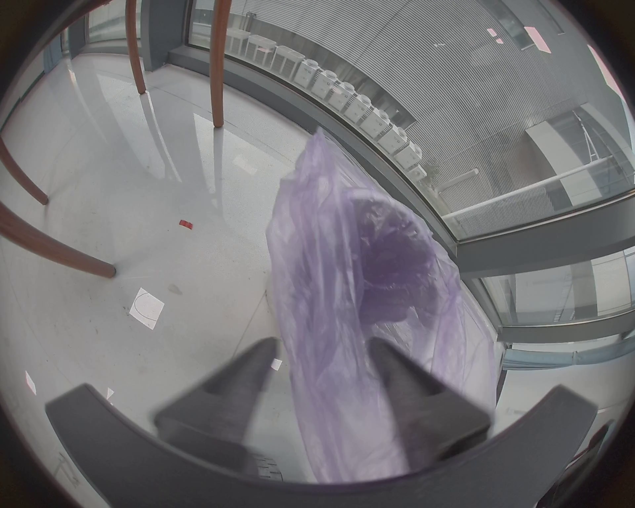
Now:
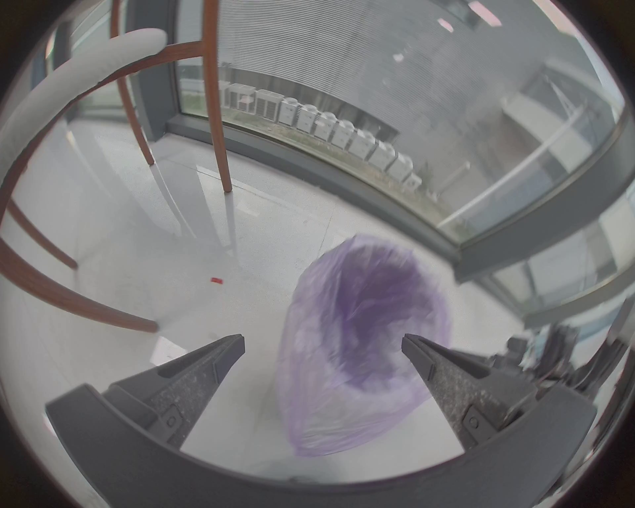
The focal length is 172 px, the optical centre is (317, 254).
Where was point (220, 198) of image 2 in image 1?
[209, 134]
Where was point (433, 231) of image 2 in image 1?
[437, 220]
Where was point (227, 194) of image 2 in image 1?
[217, 130]
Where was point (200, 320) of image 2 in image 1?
[158, 269]
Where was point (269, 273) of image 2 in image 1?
[247, 225]
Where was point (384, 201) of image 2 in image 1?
[392, 174]
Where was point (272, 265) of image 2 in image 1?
[252, 216]
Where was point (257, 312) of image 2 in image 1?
[225, 269]
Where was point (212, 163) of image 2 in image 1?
[207, 97]
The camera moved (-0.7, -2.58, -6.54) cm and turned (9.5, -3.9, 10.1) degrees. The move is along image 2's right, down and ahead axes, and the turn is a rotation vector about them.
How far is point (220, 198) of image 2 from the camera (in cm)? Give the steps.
In image 1: (209, 134)
Lens distortion: too large to triangulate
Estimated depth ≈ 45.5 cm
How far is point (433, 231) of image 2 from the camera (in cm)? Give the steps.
In image 1: (437, 220)
Lens distortion: too large to triangulate
Estimated depth ≈ 65.1 cm
